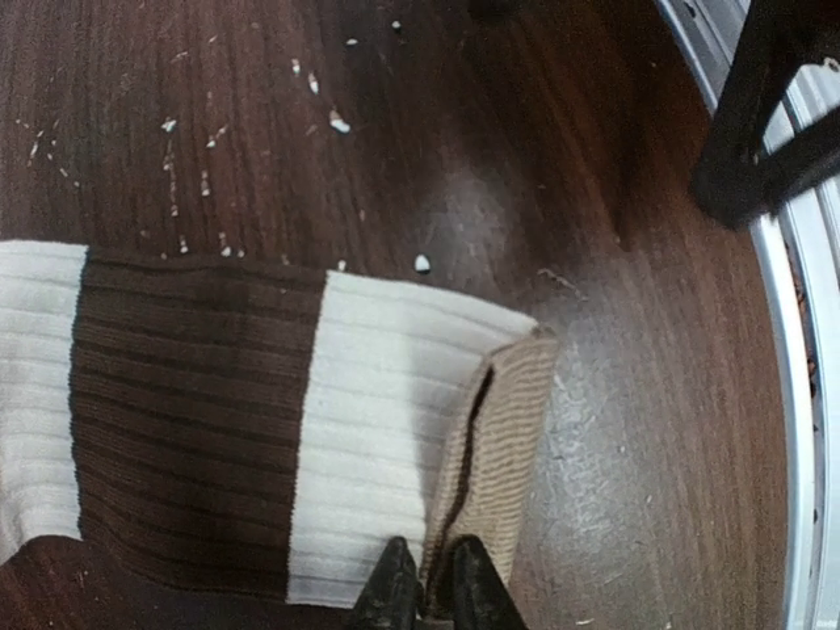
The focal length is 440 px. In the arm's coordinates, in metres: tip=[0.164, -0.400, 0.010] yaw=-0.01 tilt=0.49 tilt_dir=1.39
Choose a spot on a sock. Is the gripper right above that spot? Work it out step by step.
Sock: at (238, 423)
Spot straight below the gripper: (436, 557)
Gap right in the picture ≈ -0.045 m
Gap up in the picture ≈ 0.032 m
Picture right, in the arm's axes = (cos(yaw), sin(yaw)) = (cos(-0.01), sin(-0.01)) = (1.000, -0.010)
Picture up, in the arm's axes = (-sin(yaw), cos(yaw)) = (0.010, 1.000)
Move = gap right × picture right + gap up × picture up = -0.045 × (1.000, -0.010) + 0.032 × (0.010, 1.000) = (-0.045, 0.032) m
Goal = tip + move = (0.164, -0.400) + (-0.045, 0.032) = (0.119, -0.368) m
Distance to move = √((-0.045)² + 0.032²) = 0.055 m
Lined up (within 0.02 m)? 0.055 ≥ 0.02, so no
